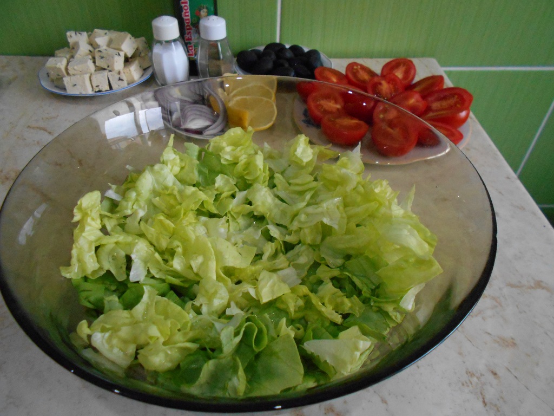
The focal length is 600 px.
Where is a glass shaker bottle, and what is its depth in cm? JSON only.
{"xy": [168, 51], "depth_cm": 79.3}
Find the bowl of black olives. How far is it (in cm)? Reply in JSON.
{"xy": [280, 61], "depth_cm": 80.6}
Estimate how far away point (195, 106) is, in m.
0.700
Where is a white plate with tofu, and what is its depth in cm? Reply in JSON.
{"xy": [65, 92], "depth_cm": 79.6}
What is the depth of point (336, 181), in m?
0.620
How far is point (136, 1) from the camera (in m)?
0.828
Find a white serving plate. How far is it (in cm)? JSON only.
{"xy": [367, 142], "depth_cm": 70.4}
